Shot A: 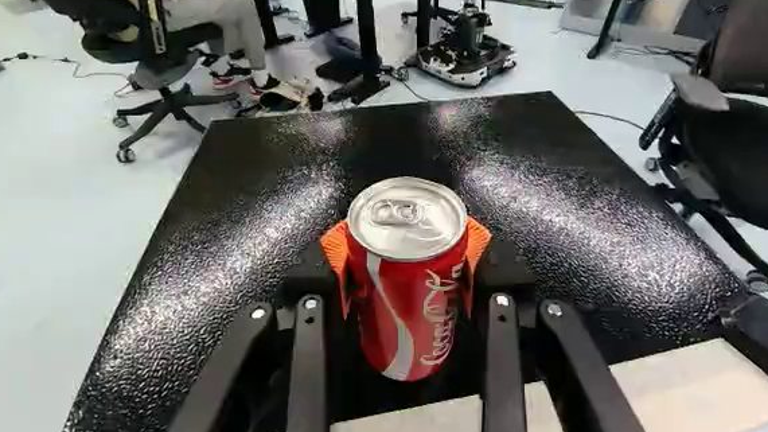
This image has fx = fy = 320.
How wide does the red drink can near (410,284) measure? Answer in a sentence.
I'd estimate 4.6 cm.
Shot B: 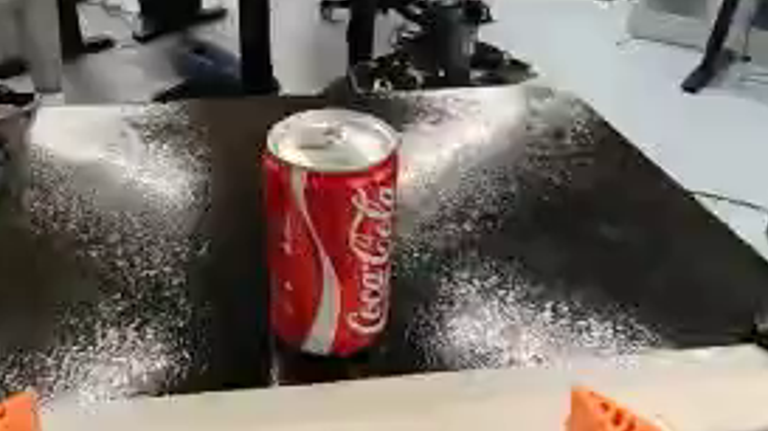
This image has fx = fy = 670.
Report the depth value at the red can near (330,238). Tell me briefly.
Estimated at 27.5 cm.
